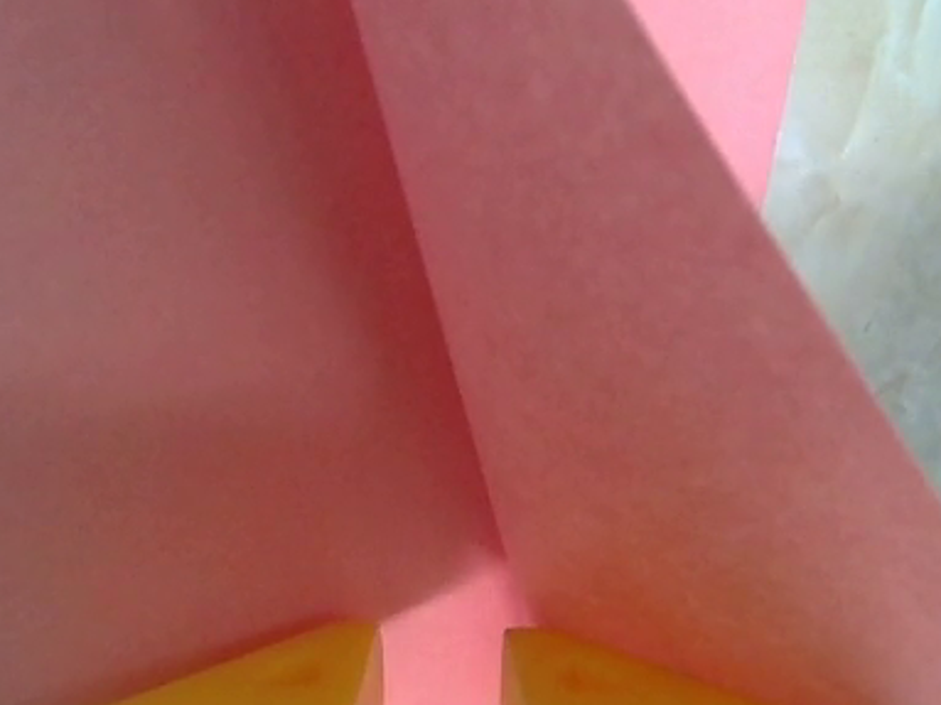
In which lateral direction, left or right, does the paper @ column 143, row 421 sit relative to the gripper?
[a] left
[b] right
a
